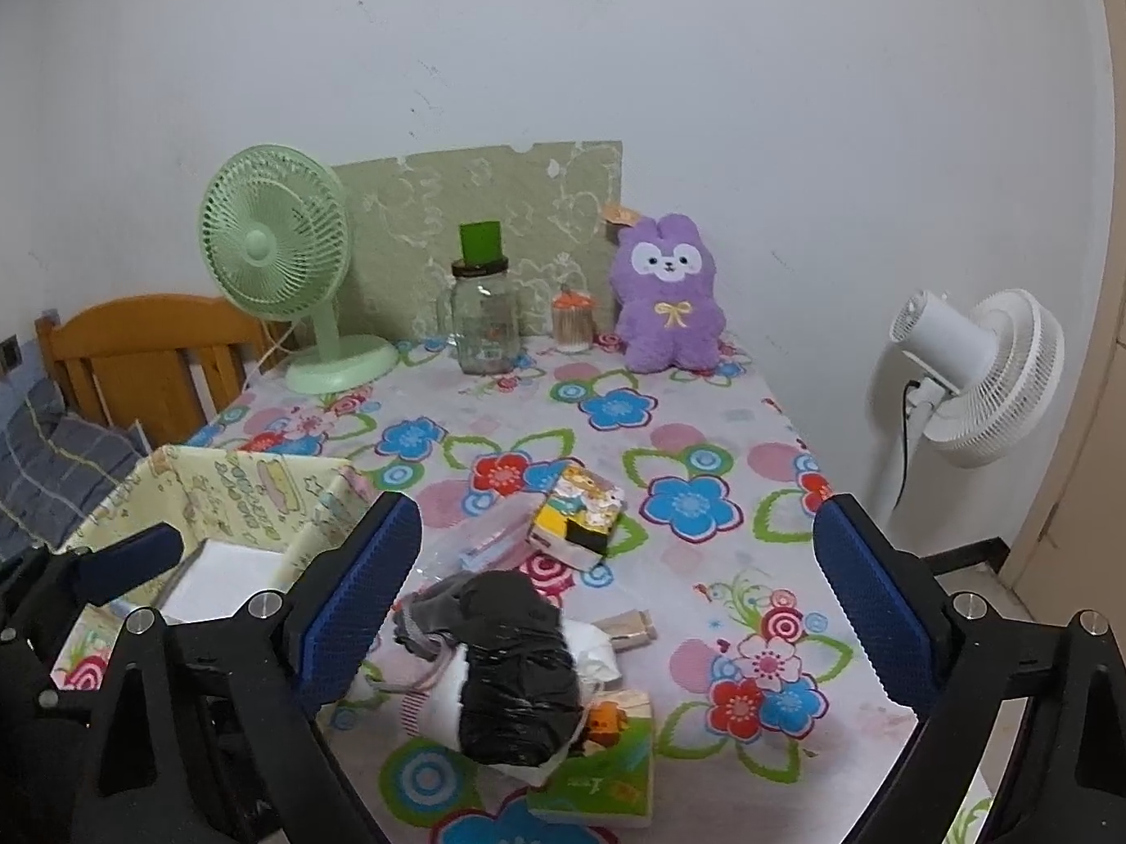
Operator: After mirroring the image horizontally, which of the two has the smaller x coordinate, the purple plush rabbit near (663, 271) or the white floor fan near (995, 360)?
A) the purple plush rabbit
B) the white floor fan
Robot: B)
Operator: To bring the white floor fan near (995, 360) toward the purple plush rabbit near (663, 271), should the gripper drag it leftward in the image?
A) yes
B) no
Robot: A)
